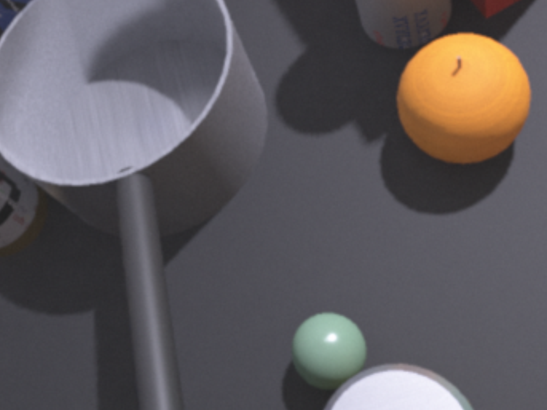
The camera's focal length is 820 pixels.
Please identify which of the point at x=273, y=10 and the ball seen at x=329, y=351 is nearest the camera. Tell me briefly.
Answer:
The ball seen at x=329, y=351, by the look of it.
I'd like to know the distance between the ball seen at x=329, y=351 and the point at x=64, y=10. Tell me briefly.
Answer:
About 30.2 cm.
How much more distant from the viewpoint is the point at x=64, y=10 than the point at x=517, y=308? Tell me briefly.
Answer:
Roughly 8.5 cm farther from the camera.
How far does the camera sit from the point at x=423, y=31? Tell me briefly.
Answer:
Roughly 55.3 cm.
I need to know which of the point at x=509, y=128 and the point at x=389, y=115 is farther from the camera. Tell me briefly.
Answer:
Probably the point at x=389, y=115.
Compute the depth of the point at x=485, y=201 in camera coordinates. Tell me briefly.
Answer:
51.5 cm.
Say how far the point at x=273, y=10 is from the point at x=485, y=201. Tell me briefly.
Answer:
Estimated: 22.1 cm.
